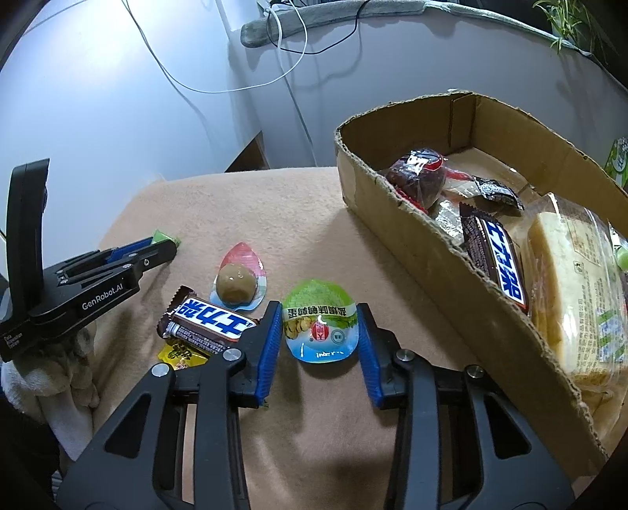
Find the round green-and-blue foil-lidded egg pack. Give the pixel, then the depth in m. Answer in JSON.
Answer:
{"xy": [320, 320], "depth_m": 0.109}

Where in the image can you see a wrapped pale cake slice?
(568, 274)

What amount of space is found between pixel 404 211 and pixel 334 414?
98mm

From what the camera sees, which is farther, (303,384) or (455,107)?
(455,107)

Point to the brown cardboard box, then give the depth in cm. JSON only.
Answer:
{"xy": [427, 251], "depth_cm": 8.9}

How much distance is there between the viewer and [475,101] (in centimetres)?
15.6

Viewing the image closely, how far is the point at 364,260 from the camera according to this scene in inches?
5.80

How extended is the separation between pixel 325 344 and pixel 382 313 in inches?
1.53

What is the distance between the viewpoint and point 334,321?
0.109 m

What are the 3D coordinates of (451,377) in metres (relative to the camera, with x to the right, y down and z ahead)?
(0.047, 0.045, 0.065)

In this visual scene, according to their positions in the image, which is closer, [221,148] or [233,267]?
[233,267]

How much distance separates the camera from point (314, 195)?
19.2cm

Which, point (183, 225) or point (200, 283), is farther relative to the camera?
point (183, 225)

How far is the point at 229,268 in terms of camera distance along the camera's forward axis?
0.148m

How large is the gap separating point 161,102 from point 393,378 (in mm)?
492

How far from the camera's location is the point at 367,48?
0.379 metres

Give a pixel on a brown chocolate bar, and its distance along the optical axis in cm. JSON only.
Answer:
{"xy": [495, 259], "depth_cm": 9.7}

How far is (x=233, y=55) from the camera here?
0.438 meters

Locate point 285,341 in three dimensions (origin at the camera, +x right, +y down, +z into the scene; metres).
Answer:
(-0.016, 0.051, 0.125)

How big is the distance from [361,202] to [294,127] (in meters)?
0.561

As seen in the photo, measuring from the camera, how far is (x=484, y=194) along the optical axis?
5.19 inches
